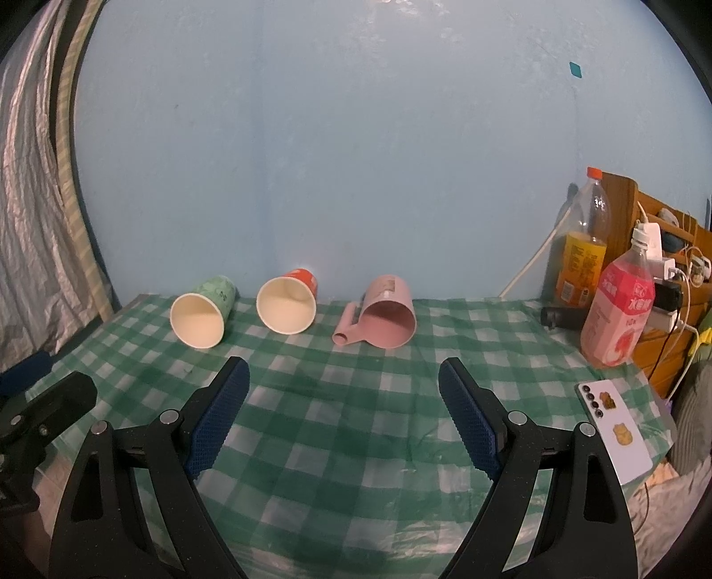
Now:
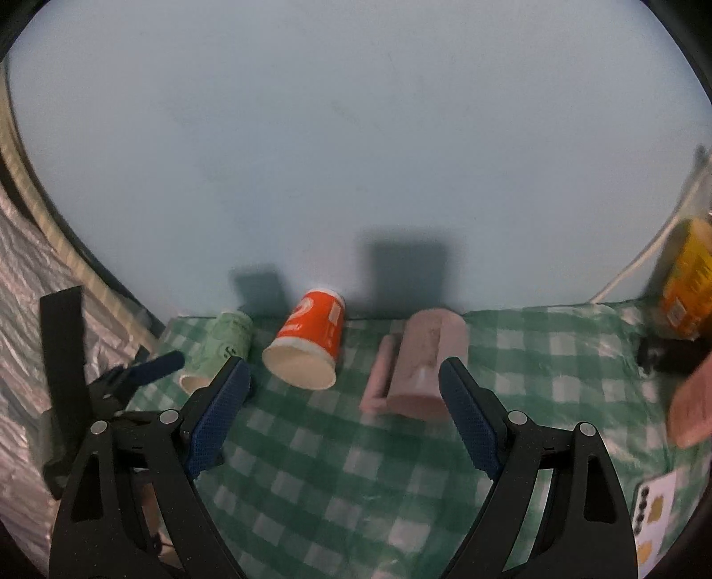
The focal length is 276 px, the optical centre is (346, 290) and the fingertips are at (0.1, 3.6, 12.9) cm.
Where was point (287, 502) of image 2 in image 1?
[265, 412]
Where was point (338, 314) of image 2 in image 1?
[314, 285]
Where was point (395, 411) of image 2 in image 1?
[361, 338]
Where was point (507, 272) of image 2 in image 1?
[435, 267]
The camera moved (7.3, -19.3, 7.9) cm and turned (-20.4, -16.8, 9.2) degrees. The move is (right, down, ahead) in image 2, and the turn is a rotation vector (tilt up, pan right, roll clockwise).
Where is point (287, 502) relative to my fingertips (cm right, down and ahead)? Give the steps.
In image 1: (265, 412)
Lens distortion: too large to triangulate
Depth ≈ 22.2 cm
Right of the camera ≈ -6.2 cm
Down from the camera ≈ 22.4 cm
Offset = (right, down, depth) − fingertips = (-6.2, 22.4, 22.2) − (0.1, 3.6, 12.9) = (-6.3, 18.8, 9.3) cm
Would the fingertips close on that exact spot? no
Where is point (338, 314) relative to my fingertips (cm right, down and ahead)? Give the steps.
In image 1: (314, 285)
Lens distortion: small
With the camera's turn undone = (314, 285) rotated by (20.4, 16.8, -9.2) degrees = (388, 180)
Shift in y = 180 − 314 = -134 px
Pixels from centre = 180 − 290 = -110 px
Depth = (focal length × move down − pixels from centre × move ahead) / shift = (276 × (-19.3) − (-110) × 7.9) / (-134) = (-5326.8 − (-869)) / (-134) = -4457.8 / (-134) = 33.3 cm
Right of the camera = (x − centre x) × depth / focal length = (338 − 346) × 33.3 / 276 = -1.0 cm
Down from the camera = (y − centre y) × depth / focal length = (314 − 290) × 33.3 / 276 = 2.9 cm
Offset = (right, down, depth) − fingertips = (-1.0, 2.9, 33.3) − (0.1, 3.6, 12.9) = (-1.1, -0.7, 20.4) cm
Would the fingertips close on that exact spot? no
